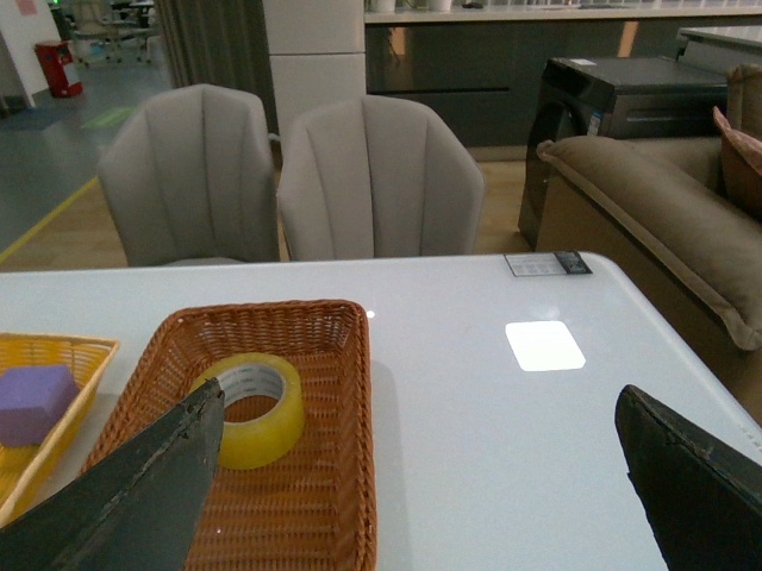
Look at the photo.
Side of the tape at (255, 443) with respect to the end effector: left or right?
Left.
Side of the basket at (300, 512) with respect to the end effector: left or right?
Left.
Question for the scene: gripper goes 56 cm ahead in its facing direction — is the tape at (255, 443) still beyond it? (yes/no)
No.
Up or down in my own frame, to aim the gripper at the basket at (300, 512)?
Down.
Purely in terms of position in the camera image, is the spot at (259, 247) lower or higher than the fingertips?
Higher.
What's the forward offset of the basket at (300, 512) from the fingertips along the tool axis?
194 mm.
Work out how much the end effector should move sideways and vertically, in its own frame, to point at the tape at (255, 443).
Left by 130 mm; down by 284 mm.
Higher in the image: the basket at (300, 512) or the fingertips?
The fingertips.
